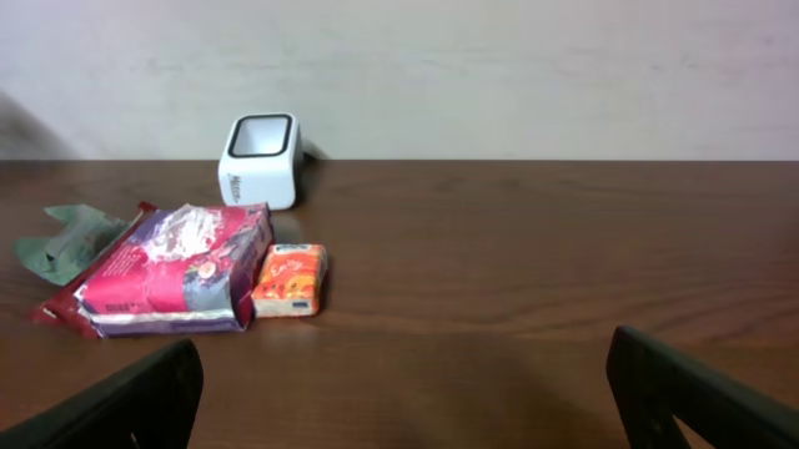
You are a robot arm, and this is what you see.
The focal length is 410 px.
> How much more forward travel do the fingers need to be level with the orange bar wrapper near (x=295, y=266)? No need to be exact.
0.22 m
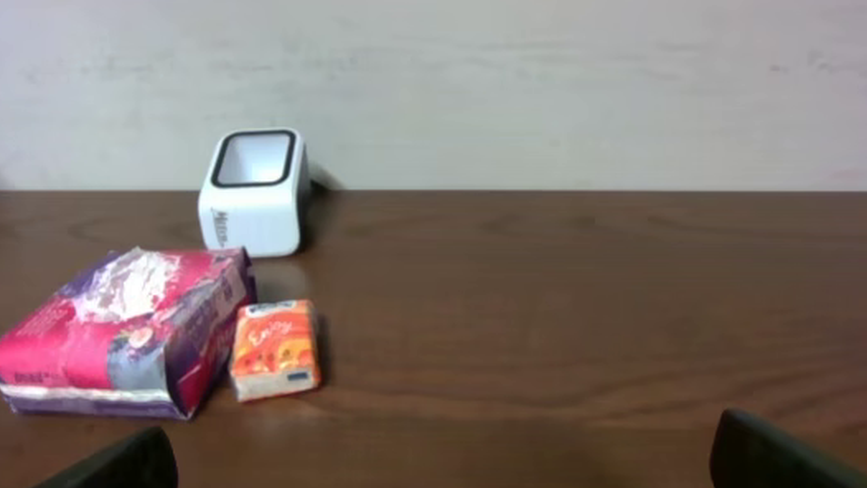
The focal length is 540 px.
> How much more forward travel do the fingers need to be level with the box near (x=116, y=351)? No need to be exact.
0.18 m
